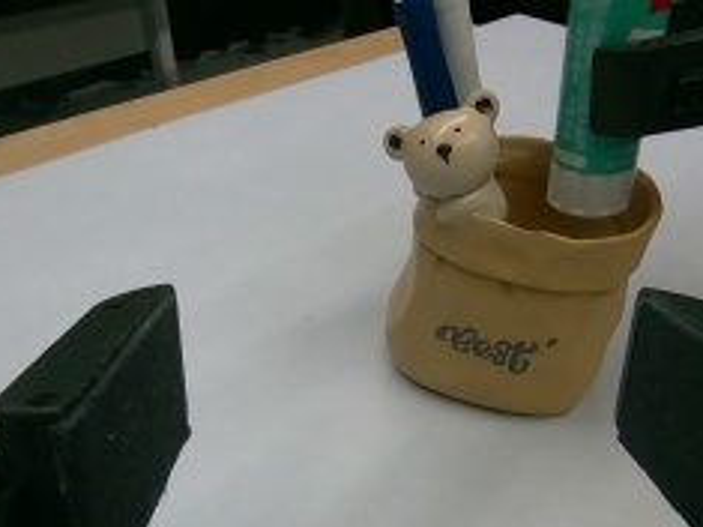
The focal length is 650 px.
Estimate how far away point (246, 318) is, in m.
0.280
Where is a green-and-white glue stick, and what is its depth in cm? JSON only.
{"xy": [596, 160], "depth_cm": 18.6}
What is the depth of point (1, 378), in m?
0.250
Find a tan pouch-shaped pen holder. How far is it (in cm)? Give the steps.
Location: (507, 294)
Edges: (418, 242), (619, 309)
Size in the image = sqrt((619 - 418)^2 + (309 - 242)^2) = 212 px
Real size: about 6.9 cm
Depth = focal length * real size / size in the image = 650 * 6.9 / 212 = 21.2 cm
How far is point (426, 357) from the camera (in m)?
0.234
